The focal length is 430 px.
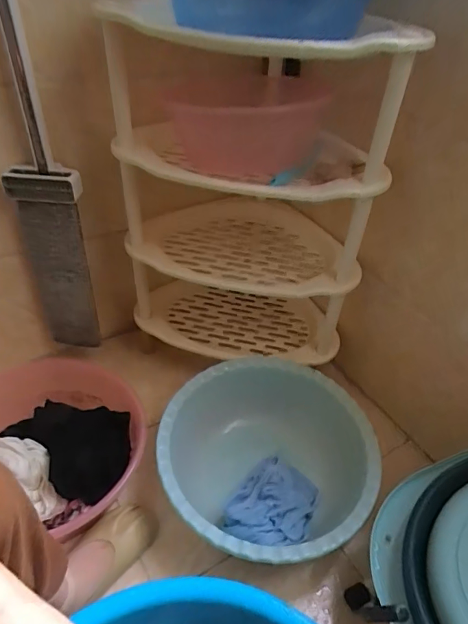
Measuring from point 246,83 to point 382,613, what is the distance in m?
0.89

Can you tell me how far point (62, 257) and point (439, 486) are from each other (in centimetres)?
74.1

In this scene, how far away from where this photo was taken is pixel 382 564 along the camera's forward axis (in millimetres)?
599

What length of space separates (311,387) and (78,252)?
520 mm

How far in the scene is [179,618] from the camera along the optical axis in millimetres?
559

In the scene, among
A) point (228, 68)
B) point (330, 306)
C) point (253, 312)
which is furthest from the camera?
point (253, 312)

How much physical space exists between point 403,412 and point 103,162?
30.52 inches

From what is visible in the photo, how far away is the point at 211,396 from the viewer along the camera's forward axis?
85.6 centimetres

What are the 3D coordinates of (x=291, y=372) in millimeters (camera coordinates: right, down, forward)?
(117, 122, 878)

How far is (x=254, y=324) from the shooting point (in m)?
1.06

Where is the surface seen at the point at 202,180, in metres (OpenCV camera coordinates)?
(-0.049, -0.209, 0.688)

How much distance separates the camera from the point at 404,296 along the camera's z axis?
85.0 cm

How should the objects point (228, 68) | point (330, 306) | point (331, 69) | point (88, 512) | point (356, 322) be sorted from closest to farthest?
point (331, 69) → point (88, 512) → point (228, 68) → point (330, 306) → point (356, 322)

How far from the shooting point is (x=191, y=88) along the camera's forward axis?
81.3cm

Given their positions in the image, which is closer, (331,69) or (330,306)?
(331,69)

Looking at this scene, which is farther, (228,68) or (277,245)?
(277,245)

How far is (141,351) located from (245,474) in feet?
1.29

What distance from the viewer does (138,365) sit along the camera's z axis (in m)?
1.02

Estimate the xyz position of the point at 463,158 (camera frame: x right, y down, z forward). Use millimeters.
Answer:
(357, -239, 668)

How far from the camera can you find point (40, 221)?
30.69 inches

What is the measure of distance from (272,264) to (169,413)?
355 millimetres

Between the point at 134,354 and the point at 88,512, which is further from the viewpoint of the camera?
the point at 134,354

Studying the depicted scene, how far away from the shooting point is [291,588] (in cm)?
70.3
